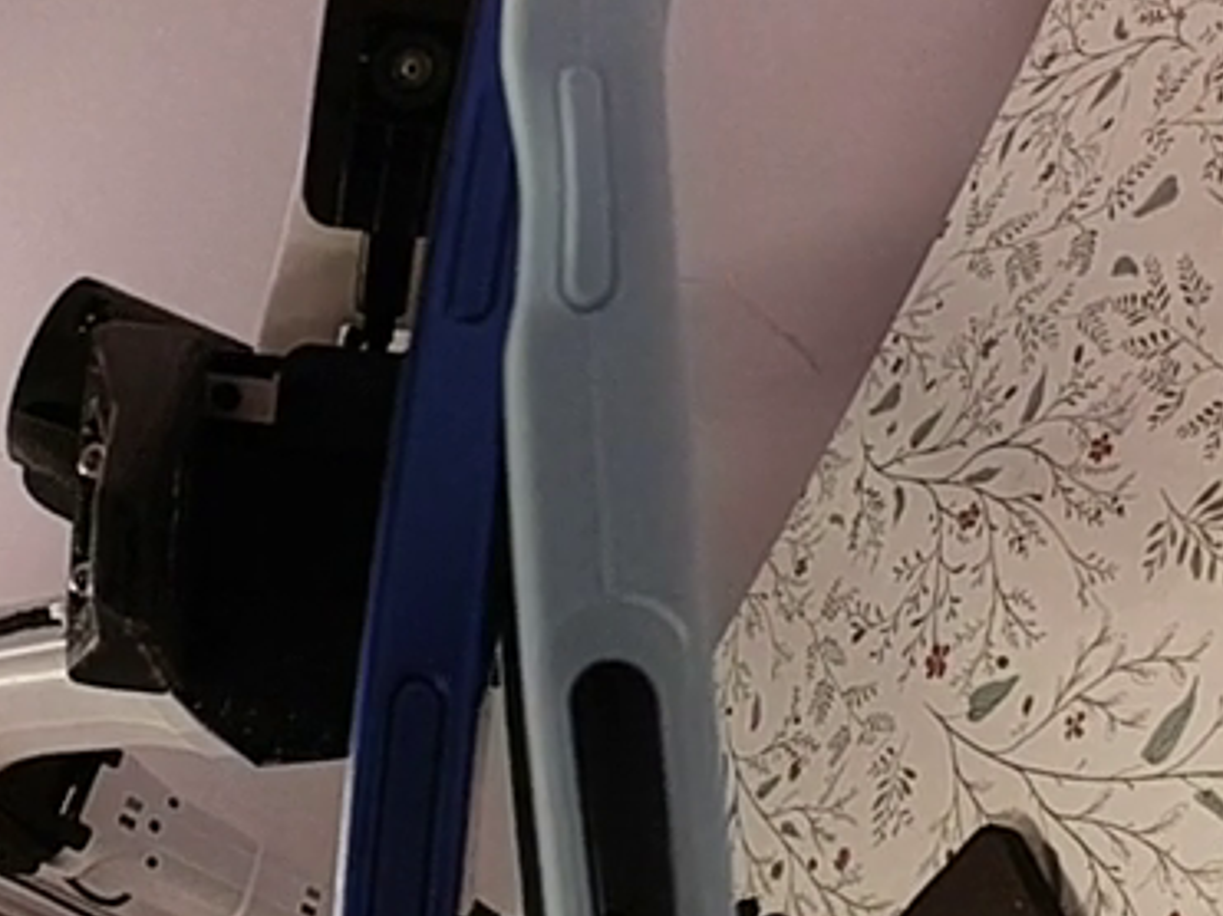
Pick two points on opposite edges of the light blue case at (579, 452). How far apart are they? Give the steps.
Actual size ≈ 1.1 cm
Endpoints: (510, 457), (688, 445)
Apparent size = √((688 - 510)² + (457 - 445)²) = 178 px
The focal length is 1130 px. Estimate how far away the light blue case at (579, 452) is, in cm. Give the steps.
Distance from the camera = focal length · actual size / apparent size = 1130 · 1.1 / 178 = 7.0 cm
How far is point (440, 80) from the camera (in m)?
0.203
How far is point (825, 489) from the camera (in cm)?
70.5
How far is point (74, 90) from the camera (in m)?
0.645
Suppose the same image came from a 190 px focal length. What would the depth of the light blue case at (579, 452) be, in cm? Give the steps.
Distance from the camera = focal length · actual size / apparent size = 190 · 1.1 / 178 = 1.2 cm
